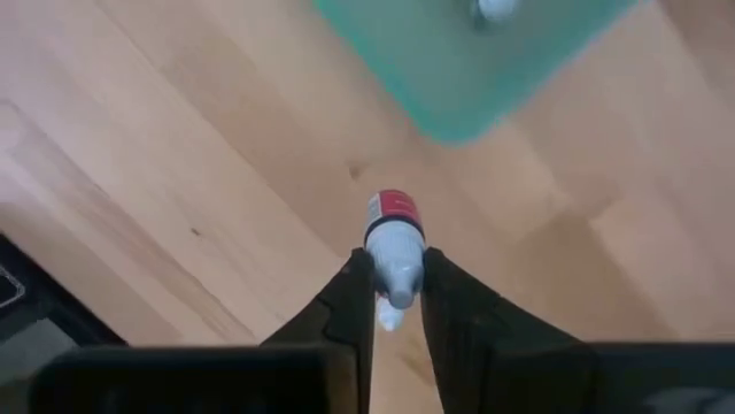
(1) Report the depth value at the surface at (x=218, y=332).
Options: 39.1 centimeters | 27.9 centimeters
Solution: 27.9 centimeters
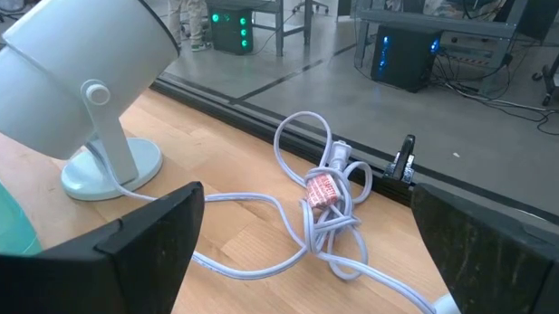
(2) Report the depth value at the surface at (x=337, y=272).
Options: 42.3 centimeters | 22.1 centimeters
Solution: 22.1 centimeters
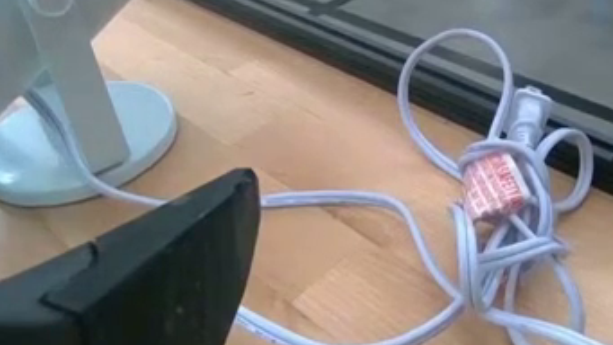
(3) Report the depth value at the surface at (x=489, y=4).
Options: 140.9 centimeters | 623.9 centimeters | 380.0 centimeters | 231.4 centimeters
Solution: 231.4 centimeters
